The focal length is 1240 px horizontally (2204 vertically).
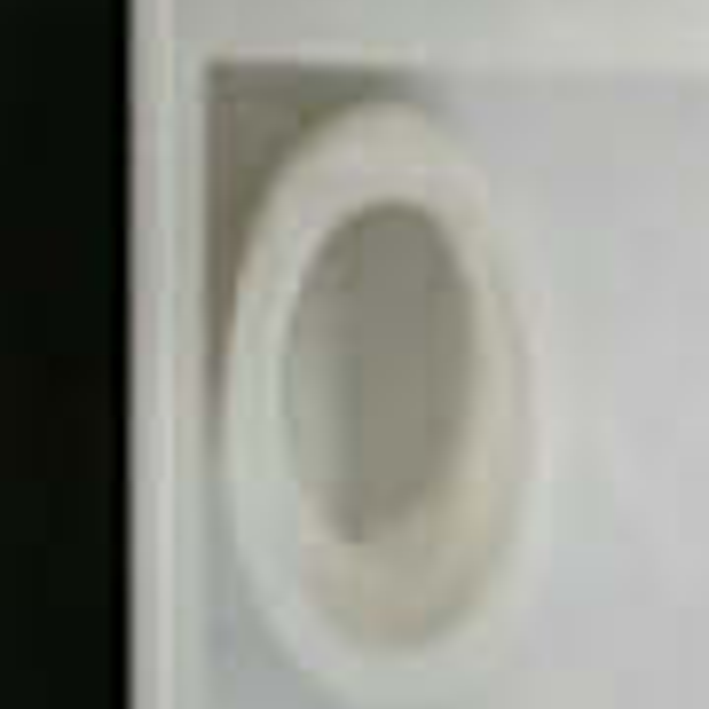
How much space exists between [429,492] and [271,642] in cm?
2.1

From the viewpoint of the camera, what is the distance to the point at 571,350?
0.148 meters

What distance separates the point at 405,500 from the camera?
0.479 feet

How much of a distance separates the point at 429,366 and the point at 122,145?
3.8cm

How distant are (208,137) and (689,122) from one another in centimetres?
5.5

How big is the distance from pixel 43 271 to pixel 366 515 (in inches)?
1.62

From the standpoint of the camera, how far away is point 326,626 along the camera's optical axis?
0.132 metres

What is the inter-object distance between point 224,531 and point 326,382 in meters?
0.016

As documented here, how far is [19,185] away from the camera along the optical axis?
0.142m

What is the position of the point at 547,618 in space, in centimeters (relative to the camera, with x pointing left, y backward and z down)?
(-2.3, -15.0, 1.8)

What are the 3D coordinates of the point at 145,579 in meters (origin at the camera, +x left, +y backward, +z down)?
(0.025, -0.147, 0.015)

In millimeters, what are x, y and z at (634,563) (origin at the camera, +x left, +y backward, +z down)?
(-33, -150, 14)

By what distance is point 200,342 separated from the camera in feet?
0.472

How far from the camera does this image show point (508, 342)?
14.5 cm

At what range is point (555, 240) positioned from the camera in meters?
0.147

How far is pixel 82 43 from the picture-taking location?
0.464ft

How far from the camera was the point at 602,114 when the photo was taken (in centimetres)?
14.6
